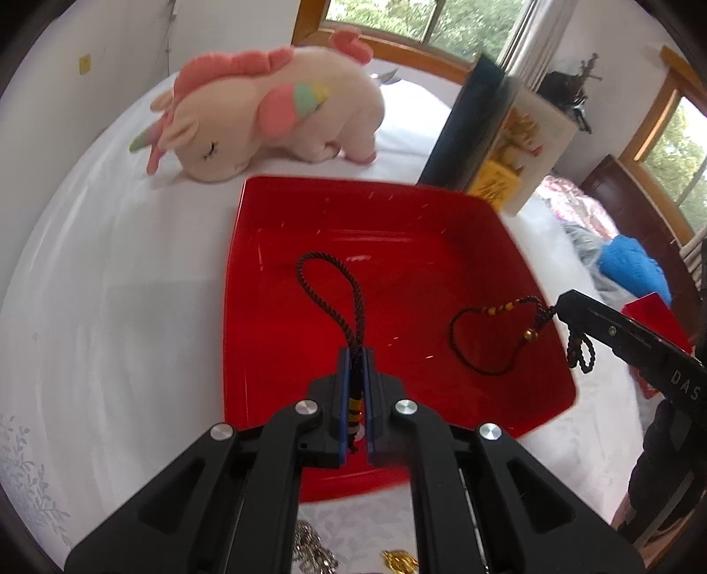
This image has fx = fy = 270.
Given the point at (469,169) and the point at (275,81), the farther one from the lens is the point at (469,169).
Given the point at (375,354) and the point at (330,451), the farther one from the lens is the point at (375,354).
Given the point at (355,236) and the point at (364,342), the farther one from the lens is the point at (355,236).
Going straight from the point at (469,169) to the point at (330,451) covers 0.31 meters.
